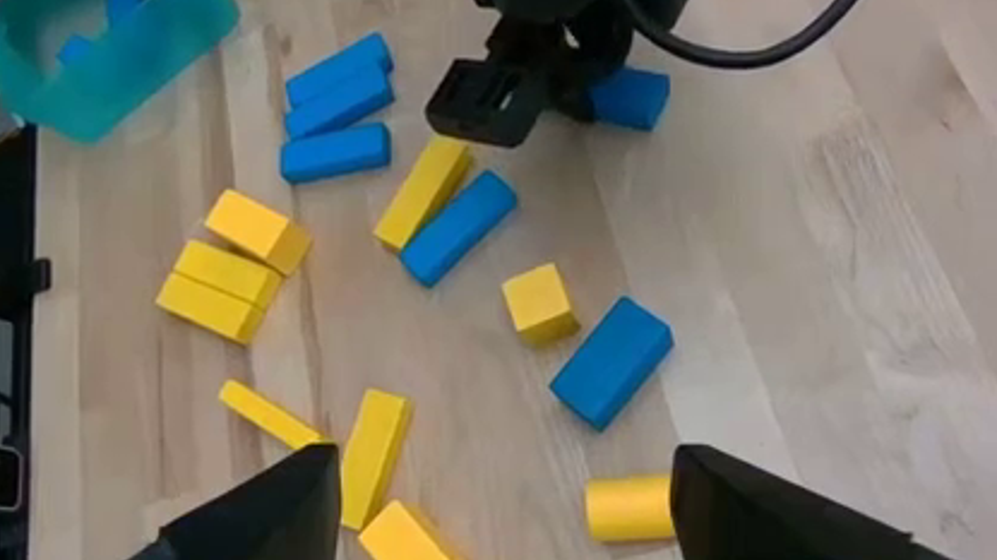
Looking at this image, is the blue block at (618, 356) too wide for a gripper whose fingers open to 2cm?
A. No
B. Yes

B. Yes

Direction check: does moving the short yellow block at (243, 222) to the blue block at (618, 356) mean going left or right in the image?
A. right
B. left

A. right

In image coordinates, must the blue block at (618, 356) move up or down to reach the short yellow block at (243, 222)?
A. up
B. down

A. up

